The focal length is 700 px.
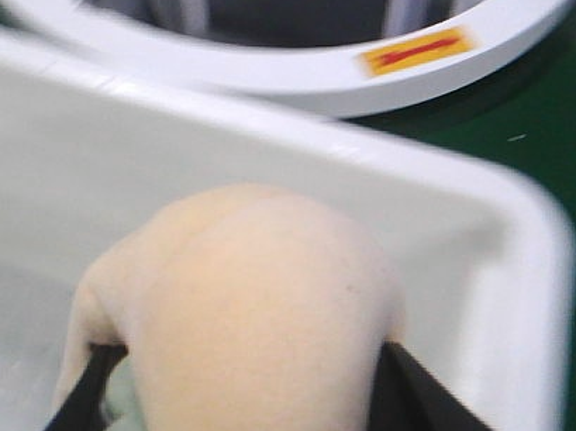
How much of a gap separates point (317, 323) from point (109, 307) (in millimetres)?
39

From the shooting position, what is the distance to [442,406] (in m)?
0.09

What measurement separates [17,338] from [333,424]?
0.35m

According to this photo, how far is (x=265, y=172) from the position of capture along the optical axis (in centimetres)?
25.8

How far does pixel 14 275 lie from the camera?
1.357 feet

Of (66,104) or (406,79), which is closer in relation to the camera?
(66,104)

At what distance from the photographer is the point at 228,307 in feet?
0.32

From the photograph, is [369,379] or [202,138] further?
[202,138]

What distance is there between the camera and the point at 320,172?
251 mm

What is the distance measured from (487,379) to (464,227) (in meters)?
0.06

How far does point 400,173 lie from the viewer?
0.24 metres

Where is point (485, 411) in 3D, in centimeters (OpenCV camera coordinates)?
(5.6, 5.6, 20.5)

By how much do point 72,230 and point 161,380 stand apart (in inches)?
10.66

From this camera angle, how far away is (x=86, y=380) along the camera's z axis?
0.11 m

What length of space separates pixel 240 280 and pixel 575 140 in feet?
1.55

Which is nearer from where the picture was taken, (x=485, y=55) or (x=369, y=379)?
(x=369, y=379)

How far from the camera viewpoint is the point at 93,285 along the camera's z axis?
0.12 m

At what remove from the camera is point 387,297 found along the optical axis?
0.371 feet

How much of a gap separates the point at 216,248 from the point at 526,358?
13.8 centimetres

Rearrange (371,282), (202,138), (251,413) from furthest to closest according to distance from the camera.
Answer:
1. (202,138)
2. (371,282)
3. (251,413)

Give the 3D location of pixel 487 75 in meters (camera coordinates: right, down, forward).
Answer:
(0.151, -0.106, 0.539)

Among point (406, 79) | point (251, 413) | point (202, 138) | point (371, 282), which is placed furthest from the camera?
point (406, 79)

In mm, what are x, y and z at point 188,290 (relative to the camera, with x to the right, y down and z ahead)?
(-15, 11, 101)
